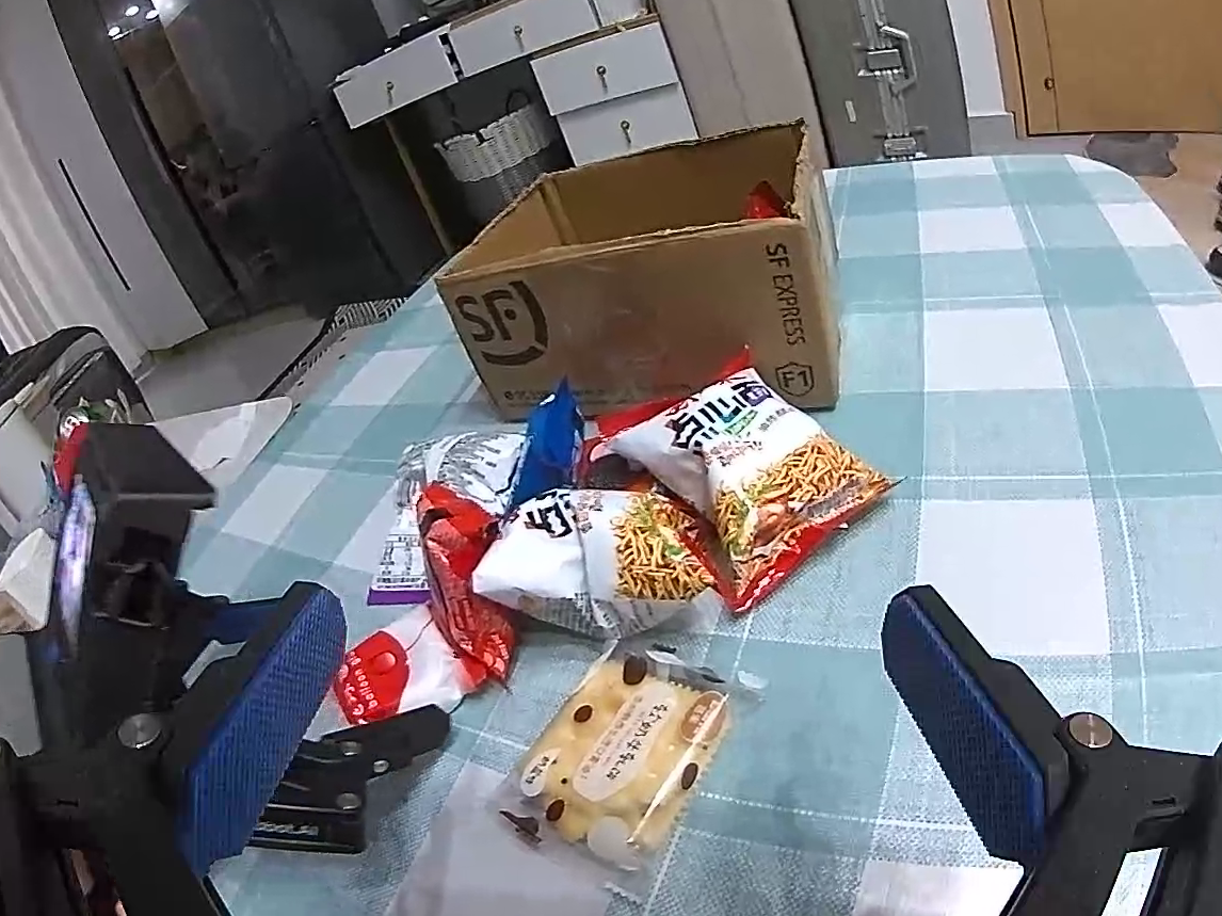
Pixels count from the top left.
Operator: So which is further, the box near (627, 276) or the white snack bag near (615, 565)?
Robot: The box
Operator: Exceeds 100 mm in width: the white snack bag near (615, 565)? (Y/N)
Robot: N
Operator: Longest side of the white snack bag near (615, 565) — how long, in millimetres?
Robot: 84 mm
